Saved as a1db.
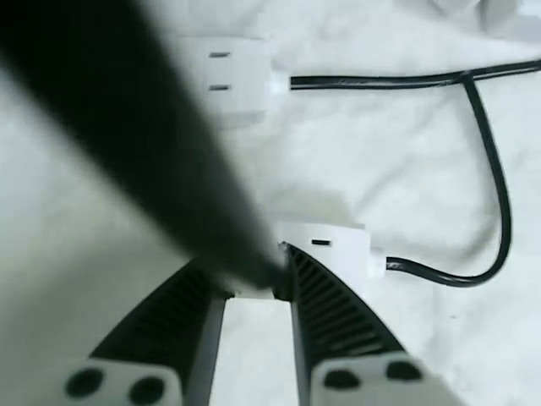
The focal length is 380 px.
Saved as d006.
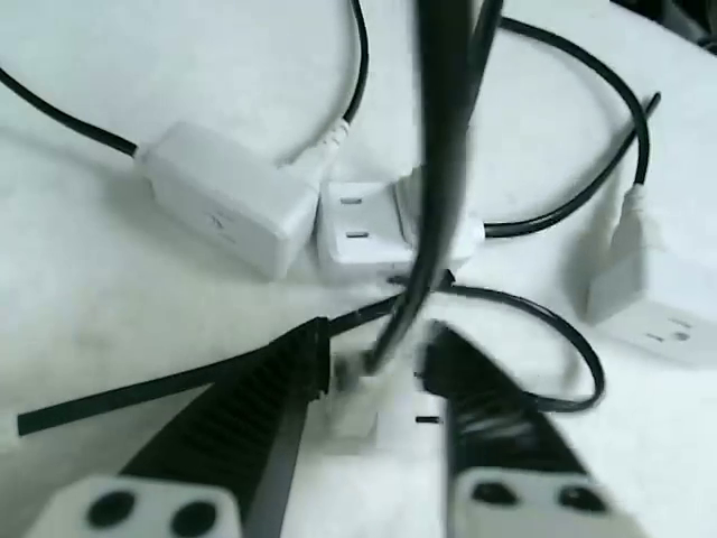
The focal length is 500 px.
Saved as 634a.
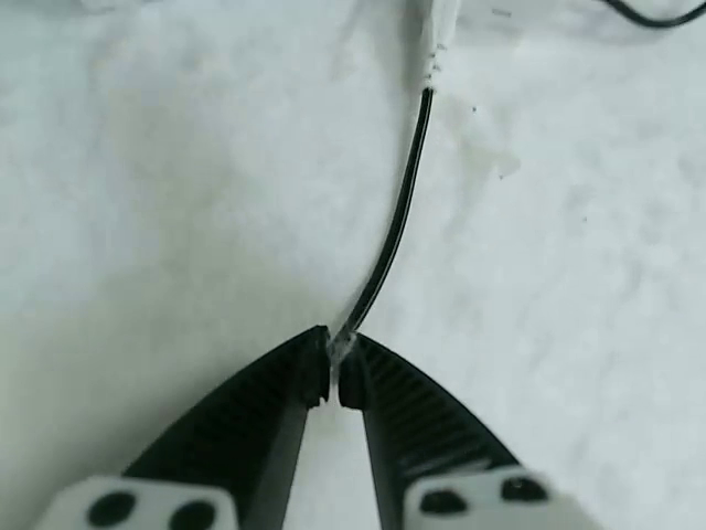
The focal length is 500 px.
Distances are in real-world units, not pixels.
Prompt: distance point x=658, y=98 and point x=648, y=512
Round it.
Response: 13 centimetres

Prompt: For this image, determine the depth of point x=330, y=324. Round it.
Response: 15 centimetres

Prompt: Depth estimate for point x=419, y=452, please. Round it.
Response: 9 centimetres

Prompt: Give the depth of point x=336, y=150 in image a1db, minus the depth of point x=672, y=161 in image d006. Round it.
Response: -6 centimetres

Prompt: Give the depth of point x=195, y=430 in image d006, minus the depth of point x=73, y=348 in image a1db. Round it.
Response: -5 centimetres

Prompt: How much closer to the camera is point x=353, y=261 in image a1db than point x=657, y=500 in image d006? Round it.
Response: 2 centimetres

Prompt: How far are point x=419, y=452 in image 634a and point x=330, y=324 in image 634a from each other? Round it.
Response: 7 centimetres

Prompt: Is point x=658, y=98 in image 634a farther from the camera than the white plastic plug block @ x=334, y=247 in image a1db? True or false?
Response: True

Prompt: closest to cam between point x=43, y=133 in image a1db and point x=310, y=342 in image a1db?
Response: Point x=310, y=342 in image a1db

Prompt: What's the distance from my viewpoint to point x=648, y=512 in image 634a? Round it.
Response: 14 centimetres

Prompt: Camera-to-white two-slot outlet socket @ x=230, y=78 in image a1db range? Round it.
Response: 15 centimetres

